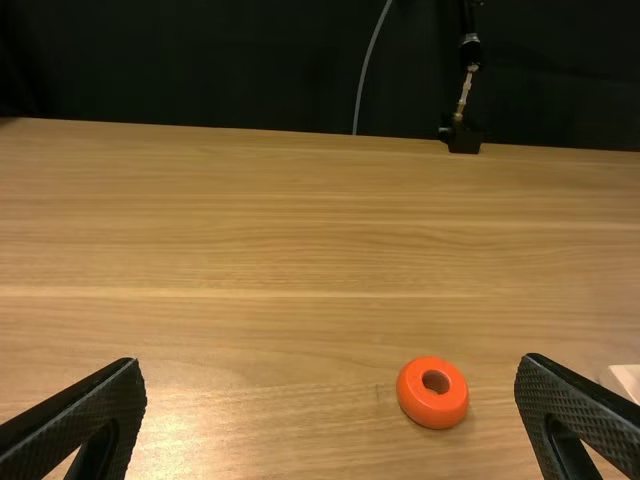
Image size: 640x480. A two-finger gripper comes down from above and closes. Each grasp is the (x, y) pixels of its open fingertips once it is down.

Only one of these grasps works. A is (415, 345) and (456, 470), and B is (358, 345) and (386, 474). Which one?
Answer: A

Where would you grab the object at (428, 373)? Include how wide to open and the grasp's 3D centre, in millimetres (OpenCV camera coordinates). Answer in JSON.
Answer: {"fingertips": [[380, 373], [481, 428]], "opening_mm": 65, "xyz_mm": [65, 100, 240]}

